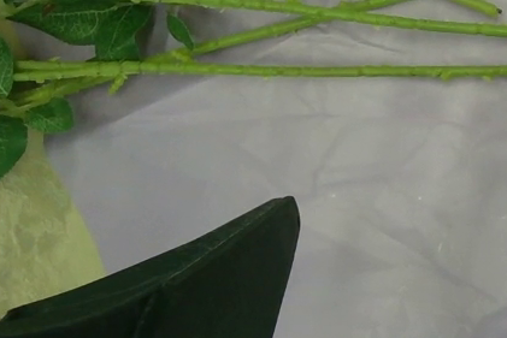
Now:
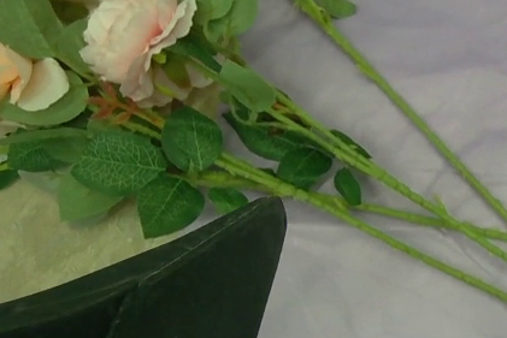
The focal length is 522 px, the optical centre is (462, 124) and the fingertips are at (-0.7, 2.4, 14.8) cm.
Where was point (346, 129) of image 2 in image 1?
out of view
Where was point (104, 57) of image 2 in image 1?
out of view
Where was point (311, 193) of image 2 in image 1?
[142, 59]
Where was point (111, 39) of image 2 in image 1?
out of view
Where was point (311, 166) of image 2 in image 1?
[127, 28]
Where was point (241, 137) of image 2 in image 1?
[51, 34]
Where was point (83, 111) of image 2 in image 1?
out of view
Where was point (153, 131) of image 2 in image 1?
out of view
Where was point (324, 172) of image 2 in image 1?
[151, 28]
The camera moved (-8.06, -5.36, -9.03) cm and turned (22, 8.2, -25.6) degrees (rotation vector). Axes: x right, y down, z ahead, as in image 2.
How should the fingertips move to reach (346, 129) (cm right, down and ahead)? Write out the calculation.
Match in image 1: out of view, so can't triangulate
Depth by eye ≈ 34.2 cm
Right of the camera = (x − centre x) × depth ÷ focal length = (346 − 462) × 34.2 ÷ 522 = -7.6 cm
Down from the camera = (y − centre y) × depth ÷ focal length = (129 − 124) × 34.2 ÷ 522 = 0.3 cm
From the fingertips = (right, down, depth) − fingertips = (-7.6, 0.3, 34.2) − (-0.7, 2.4, 14.8) = (-6.9, -2.1, 19.4) cm
If I closed now, would that point be between the fingertips? no
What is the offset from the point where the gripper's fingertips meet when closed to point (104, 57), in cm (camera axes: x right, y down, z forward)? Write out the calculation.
Match in image 1: out of view, so can't triangulate
Depth by eye ≈ 27.6 cm
Right of the camera ≈ -19.2 cm
Down from the camera ≈ -3.6 cm
From the fingertips = (right, down, depth) − fingertips = (-19.2, -3.6, 27.6) − (-0.7, 2.4, 14.8) = (-18.5, -6.0, 12.8) cm
If I closed now, would that point be between the fingertips? no
